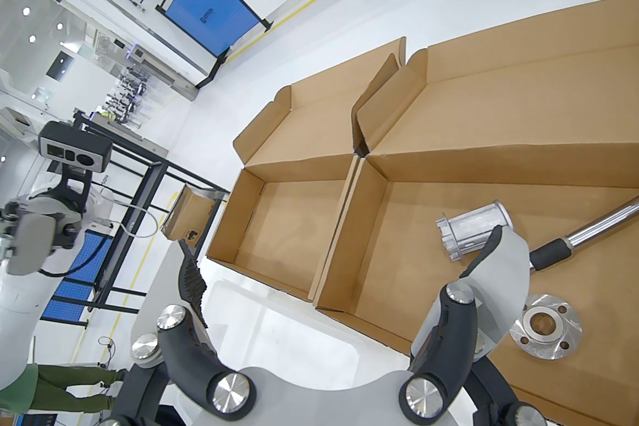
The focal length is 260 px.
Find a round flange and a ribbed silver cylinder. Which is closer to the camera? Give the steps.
Round flange: pixel (544, 326), depth ≈ 21.5 cm
Ribbed silver cylinder: pixel (473, 226), depth ≈ 25.8 cm
Comparison: 21.5 < 25.8
Closer: round flange
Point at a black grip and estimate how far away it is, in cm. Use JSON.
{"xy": [551, 254], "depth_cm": 23.2}
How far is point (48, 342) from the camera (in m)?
3.17
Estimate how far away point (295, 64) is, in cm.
234.9
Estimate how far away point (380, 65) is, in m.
0.47
